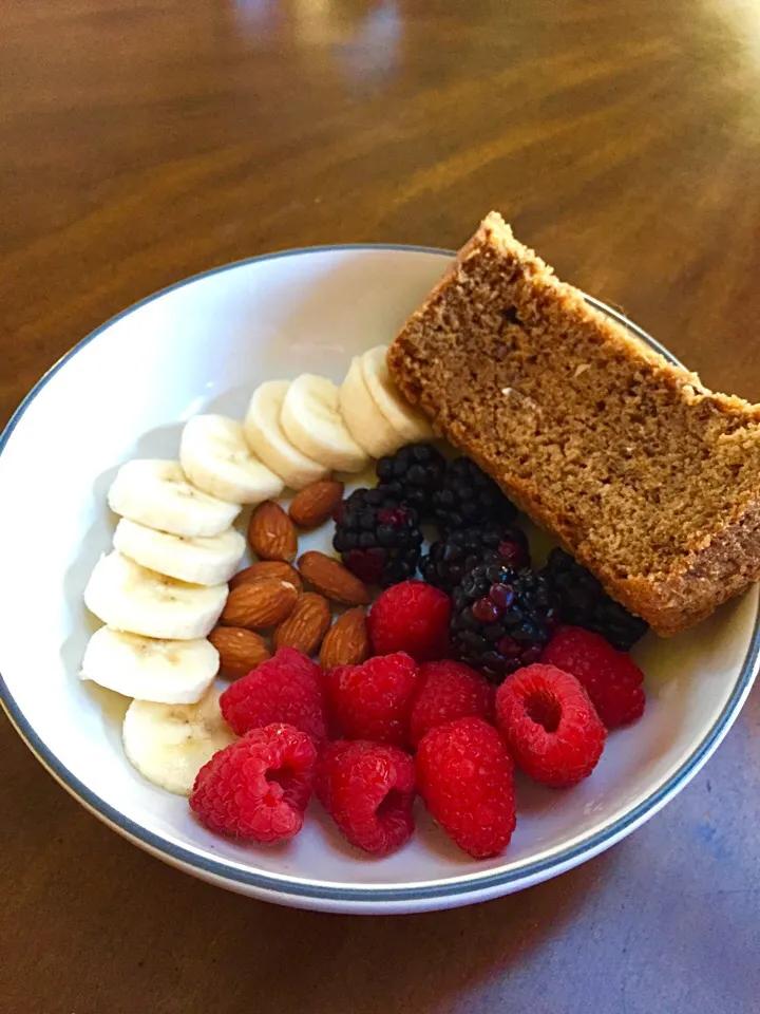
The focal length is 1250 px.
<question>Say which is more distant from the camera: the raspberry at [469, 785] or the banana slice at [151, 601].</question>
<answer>The banana slice.</answer>
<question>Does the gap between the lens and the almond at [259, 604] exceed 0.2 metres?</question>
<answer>Yes.</answer>
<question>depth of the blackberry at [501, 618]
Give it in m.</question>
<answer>~0.266 metres.</answer>
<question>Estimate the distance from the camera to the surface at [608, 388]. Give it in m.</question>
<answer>~0.291 metres.</answer>
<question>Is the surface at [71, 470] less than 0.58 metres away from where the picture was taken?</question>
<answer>Yes.</answer>
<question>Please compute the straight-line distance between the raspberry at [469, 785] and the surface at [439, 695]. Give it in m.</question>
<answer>~0.025 metres.</answer>
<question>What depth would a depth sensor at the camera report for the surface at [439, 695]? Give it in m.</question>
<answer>~0.263 metres.</answer>
